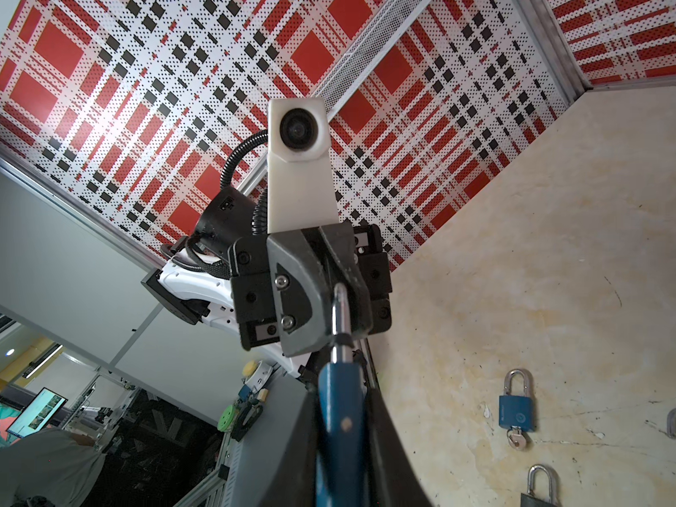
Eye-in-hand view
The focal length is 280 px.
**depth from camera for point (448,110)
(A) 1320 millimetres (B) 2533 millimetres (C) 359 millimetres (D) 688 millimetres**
D

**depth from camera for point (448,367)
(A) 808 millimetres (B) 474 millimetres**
B

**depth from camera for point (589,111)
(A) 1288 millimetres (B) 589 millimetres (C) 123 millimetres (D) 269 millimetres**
B

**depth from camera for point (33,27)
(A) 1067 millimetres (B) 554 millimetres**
B

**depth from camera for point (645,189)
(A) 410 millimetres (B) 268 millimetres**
A

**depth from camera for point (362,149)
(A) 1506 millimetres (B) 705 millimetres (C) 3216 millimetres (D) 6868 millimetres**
B

